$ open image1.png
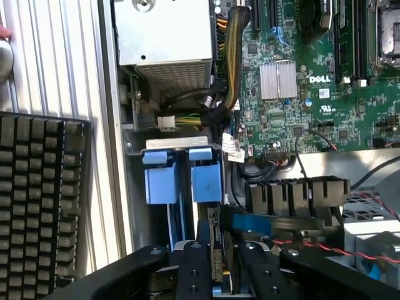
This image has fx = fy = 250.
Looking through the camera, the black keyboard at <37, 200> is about 12.4 inches away.
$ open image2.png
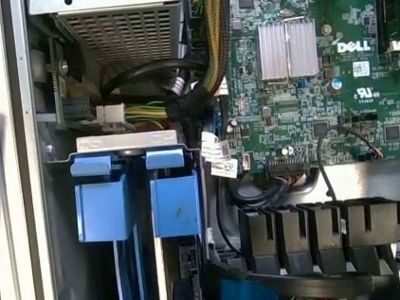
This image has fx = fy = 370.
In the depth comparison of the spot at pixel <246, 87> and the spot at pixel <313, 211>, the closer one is the spot at pixel <313, 211>.
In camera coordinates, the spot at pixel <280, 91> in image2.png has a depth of 12.2 inches.
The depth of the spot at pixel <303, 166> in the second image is 12.1 inches.
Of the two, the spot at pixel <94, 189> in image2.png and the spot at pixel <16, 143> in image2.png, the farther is the spot at pixel <16, 143> in image2.png.
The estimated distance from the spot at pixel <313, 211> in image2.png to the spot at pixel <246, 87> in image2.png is 4.7 inches.
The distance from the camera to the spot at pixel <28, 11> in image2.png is 6.0 inches.
